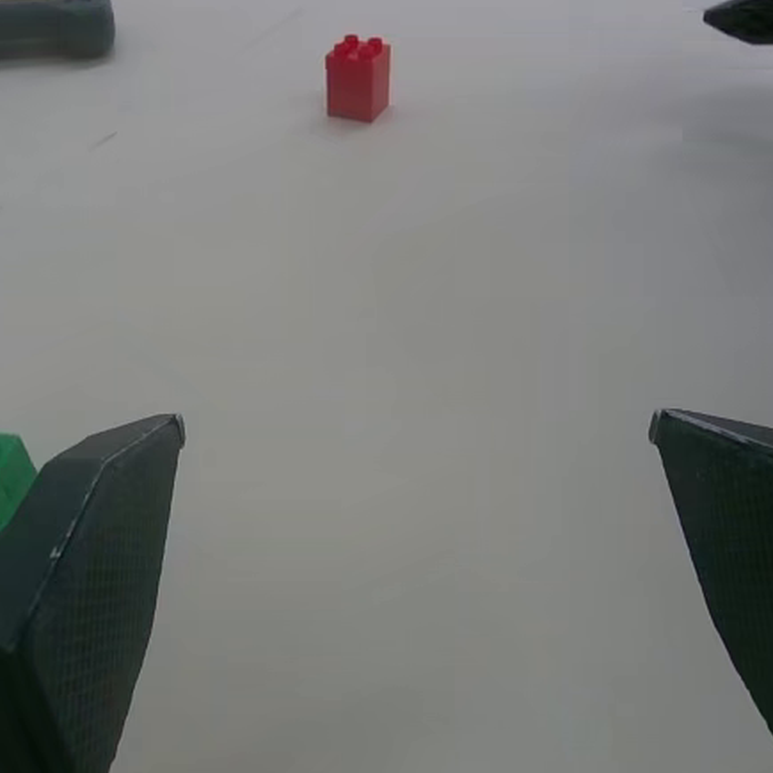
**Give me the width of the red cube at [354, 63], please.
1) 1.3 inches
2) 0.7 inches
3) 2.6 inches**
1

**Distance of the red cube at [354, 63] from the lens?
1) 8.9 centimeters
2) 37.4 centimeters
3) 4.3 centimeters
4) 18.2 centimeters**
2

